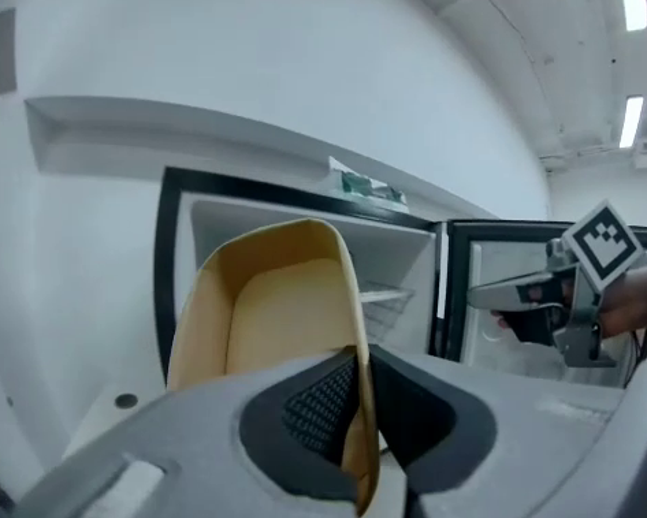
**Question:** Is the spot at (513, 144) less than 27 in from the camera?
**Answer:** No

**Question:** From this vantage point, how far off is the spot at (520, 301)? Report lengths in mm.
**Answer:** About 153 mm

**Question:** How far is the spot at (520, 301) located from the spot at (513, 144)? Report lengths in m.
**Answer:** About 2.337 m

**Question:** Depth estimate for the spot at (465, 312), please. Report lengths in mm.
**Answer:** About 282 mm

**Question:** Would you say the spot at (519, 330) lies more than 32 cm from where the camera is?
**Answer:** No

